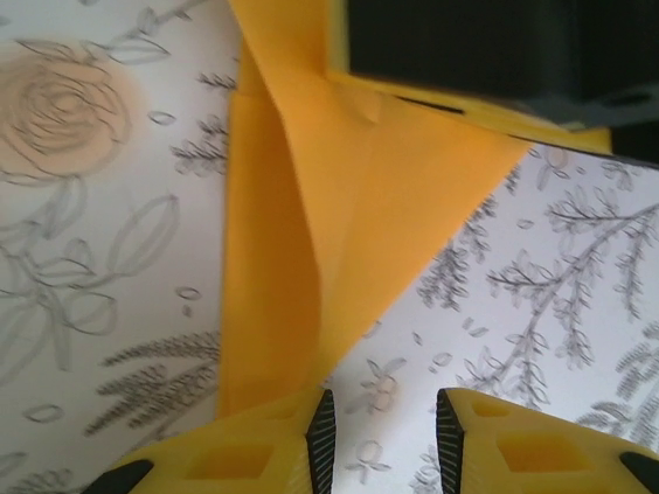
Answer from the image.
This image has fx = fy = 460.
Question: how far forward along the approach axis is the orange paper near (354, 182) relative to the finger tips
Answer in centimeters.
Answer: 4.4 centimeters

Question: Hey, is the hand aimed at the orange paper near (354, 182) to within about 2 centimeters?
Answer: no

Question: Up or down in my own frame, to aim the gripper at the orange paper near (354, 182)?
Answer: up

